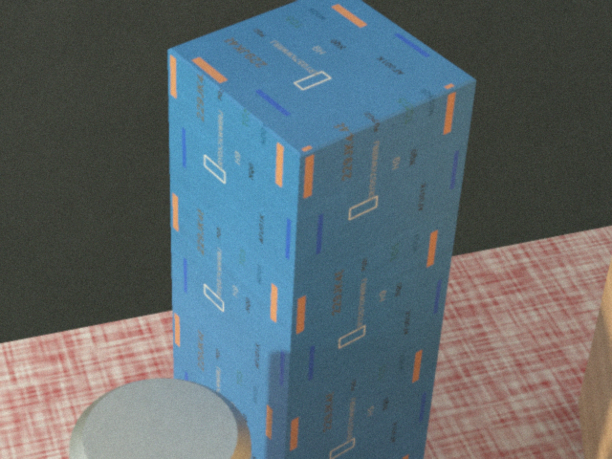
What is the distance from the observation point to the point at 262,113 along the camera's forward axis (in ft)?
1.510

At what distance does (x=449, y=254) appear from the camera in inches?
20.73

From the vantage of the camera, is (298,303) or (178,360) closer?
(298,303)

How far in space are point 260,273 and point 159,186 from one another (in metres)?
0.594

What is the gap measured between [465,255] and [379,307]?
0.672ft

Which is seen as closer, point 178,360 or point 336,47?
point 336,47

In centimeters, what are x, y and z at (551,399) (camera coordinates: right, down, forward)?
(10.4, 7.2, 64.5)

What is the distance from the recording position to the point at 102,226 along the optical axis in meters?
1.084

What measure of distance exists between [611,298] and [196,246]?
0.169 metres

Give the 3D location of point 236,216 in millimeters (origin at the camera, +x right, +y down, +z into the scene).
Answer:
(-22, -4, 491)

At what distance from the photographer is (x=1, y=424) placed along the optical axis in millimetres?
621

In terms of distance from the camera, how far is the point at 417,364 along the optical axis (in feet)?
1.815

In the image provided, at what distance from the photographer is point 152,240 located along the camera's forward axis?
110.8 centimetres

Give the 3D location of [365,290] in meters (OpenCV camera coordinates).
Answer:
(0.020, 0.020, 0.505)

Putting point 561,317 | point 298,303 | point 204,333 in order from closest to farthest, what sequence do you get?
point 298,303 < point 204,333 < point 561,317

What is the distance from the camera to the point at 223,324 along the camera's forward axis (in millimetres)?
529

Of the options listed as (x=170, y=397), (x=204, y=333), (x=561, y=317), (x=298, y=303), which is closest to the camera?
(x=170, y=397)

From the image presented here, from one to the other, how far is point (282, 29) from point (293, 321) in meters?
0.096

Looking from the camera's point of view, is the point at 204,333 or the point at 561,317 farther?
the point at 561,317

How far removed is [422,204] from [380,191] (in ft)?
0.079

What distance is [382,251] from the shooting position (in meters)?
0.499

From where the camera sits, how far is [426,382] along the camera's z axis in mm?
564

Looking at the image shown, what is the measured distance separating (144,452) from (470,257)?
1.009 feet
